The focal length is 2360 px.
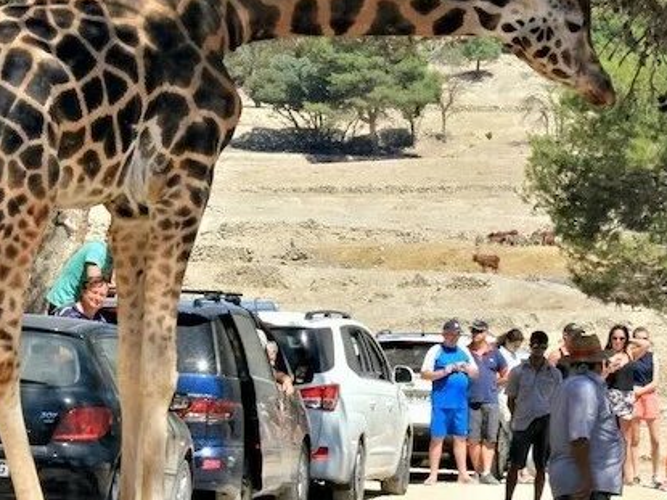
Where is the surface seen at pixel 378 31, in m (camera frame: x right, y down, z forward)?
(0.26, -1.28, 13.85)

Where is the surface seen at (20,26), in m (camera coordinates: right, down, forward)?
(-1.66, -1.18, 12.56)

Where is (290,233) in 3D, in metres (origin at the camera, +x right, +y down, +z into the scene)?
(-1.35, -0.50, 73.47)

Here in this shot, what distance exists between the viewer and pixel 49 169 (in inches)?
488

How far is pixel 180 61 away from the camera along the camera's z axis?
12925 millimetres

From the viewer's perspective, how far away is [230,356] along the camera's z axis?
19626 millimetres

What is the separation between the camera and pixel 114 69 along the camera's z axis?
41.5 ft

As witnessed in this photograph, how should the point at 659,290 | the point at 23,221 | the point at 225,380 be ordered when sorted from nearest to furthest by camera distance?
the point at 23,221
the point at 225,380
the point at 659,290

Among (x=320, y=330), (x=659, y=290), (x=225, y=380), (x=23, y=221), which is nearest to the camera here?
(x=23, y=221)

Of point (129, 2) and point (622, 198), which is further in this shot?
point (622, 198)

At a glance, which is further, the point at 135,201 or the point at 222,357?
the point at 222,357

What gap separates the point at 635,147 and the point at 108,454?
24.1 metres

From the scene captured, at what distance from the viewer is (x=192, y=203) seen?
503 inches

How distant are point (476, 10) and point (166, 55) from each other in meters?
2.01

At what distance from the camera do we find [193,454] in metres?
19.0

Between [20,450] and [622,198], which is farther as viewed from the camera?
[622,198]

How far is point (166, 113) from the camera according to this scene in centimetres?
1278

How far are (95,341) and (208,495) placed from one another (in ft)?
12.0

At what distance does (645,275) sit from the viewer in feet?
131

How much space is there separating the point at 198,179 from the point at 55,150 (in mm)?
844

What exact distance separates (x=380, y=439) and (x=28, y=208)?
1348cm

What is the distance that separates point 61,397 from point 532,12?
4772 mm

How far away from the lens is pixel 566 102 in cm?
3776
